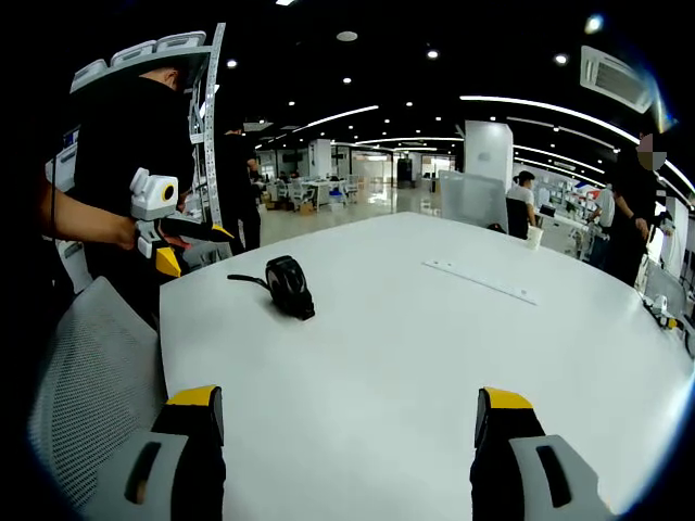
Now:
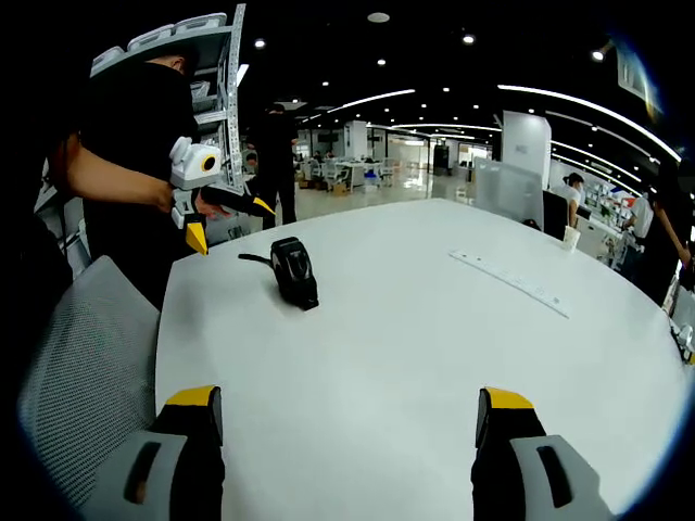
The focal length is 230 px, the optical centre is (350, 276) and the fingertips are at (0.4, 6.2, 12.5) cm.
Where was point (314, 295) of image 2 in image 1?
[311, 306]
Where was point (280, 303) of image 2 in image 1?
[277, 316]
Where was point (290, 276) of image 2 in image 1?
[288, 290]
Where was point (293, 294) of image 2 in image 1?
[291, 307]
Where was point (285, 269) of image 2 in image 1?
[282, 284]
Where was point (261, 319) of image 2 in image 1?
[258, 332]
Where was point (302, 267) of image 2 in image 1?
[299, 281]
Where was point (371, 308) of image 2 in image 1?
[363, 314]
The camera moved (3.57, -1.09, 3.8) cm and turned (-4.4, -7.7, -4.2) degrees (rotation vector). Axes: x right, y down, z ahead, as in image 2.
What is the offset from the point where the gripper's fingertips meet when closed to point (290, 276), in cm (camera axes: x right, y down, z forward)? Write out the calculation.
In image 1: (288, 290)
Lens distortion: small
With the camera's turn undone = (288, 290) rotated by (4.4, 7.7, 4.2) degrees = (320, 269)
Shift in x = 320 - 290 = 30 px
Pixels from centre = 320 - 350 = -30 px
Depth = (focal length · move right - pixels from centre · move ahead) / shift = (230 · 3.57 - (-30) · 3.8) / 30 = (821.1 - (-114)) / 30 = 935.1 / 30 = 31.2 cm
Right of the camera ≈ -8.4 cm
Down from the camera ≈ -0.1 cm
From the fingertips = (right, down, depth) - fingertips = (-8.4, -0.1, 31.2) - (0.4, 6.2, 12.5) = (-8.8, -6.3, 18.7) cm
Between the fingers? no
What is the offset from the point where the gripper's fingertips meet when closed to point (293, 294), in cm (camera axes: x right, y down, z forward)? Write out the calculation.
In image 1: (291, 307)
Lens distortion: small
With the camera's turn undone = (291, 307) rotated by (4.4, 7.7, 4.2) degrees = (322, 285)
Shift in x = 322 - 293 = 29 px
Pixels from centre = 322 - 350 = -28 px
Depth = (focal length · move right - pixels from centre · move ahead) / shift = (230 · 3.57 - (-28) · 3.8) / 29 = (821.1 - (-106.4)) / 29 = 927.5 / 29 = 32.0 cm
Right of the camera ≈ -8.1 cm
Down from the camera ≈ 2.6 cm
From the fingertips = (right, down, depth) - fingertips = (-8.1, 2.6, 32.0) - (0.4, 6.2, 12.5) = (-8.5, -3.6, 19.5) cm
Between the fingers? no
